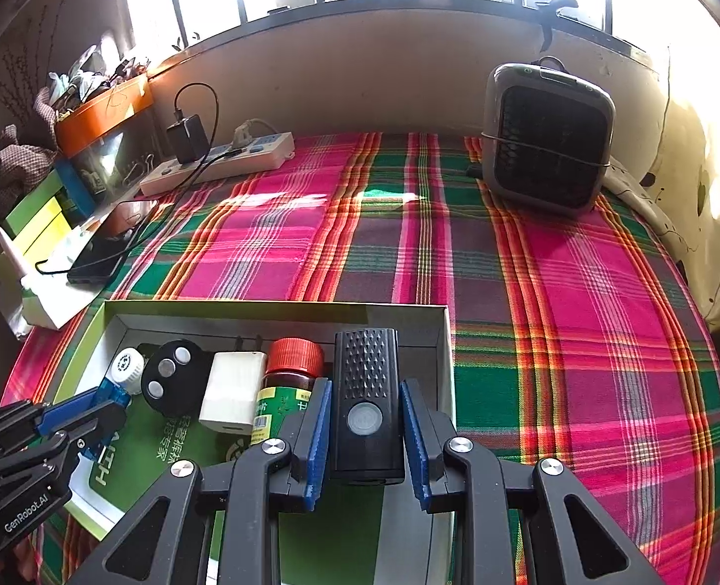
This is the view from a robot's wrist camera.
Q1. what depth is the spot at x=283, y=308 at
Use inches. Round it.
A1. 6 inches

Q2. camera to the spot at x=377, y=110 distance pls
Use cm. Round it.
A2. 40 centimeters

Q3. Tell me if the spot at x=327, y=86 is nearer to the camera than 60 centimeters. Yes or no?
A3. yes

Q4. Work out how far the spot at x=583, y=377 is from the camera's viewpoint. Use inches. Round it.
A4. 5 inches

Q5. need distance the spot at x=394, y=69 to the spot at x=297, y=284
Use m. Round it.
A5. 0.35 meters

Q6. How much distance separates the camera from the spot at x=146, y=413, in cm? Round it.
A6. 14 centimeters

